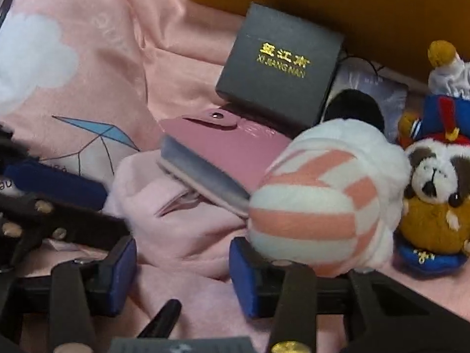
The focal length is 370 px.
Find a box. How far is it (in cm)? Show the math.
Location: (279, 69)
Edge pixels: (231, 48), (329, 89)
Span in pixels = √((329 - 231)² + (89 - 48)²) = 106 px
True span ≈ 7.5 cm
Distance from the camera = focal length × true span / span in pixels = 370 × 7.5 / 106 = 26.2 cm
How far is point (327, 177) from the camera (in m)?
0.138
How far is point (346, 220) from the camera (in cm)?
12.9
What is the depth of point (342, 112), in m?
0.203
